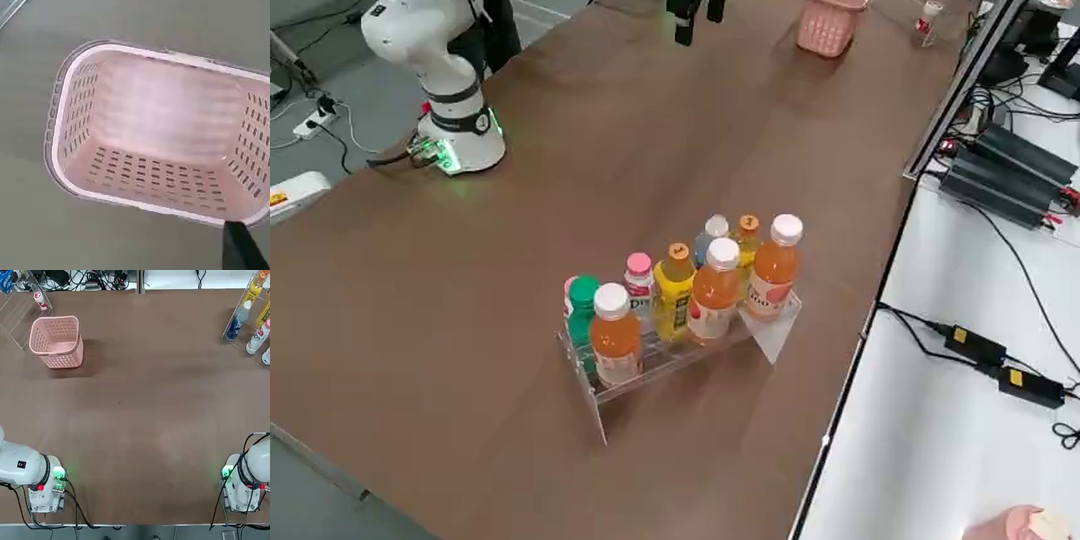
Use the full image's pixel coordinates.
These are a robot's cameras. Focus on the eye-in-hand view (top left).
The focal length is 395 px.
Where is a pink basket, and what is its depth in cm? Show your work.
Location: (170, 58)
Endpoints: (156, 212), (189, 55)
Span in pixels = sqrt((189 - 156)^2 + (212 - 55)^2) = 160 px
Physical span: about 20.0 cm
Distance from the camera = focal length * physical span / span in pixels = 395 * 20.0 / 160 = 49.4 cm
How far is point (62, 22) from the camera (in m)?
0.63
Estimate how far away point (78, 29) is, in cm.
63.2
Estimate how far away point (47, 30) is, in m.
0.63
